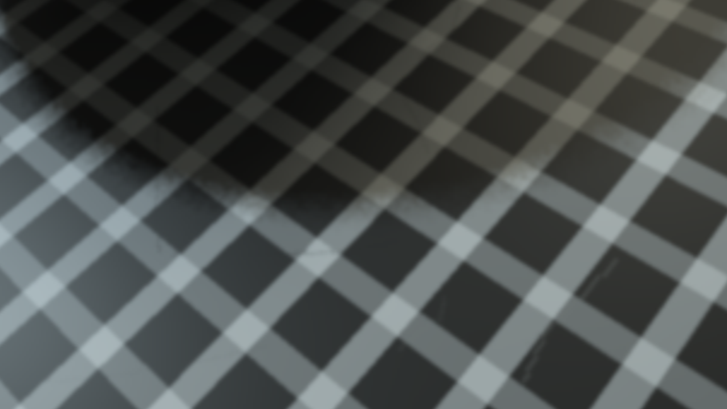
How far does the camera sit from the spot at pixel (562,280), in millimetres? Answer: 121 millimetres
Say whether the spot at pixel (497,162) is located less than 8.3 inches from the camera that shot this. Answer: yes
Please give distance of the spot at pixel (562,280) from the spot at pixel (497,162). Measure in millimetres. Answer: 25 millimetres
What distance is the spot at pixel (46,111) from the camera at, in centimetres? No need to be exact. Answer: 16 centimetres
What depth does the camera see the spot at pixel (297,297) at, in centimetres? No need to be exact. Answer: 13 centimetres
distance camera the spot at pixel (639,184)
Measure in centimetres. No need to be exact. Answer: 13 centimetres
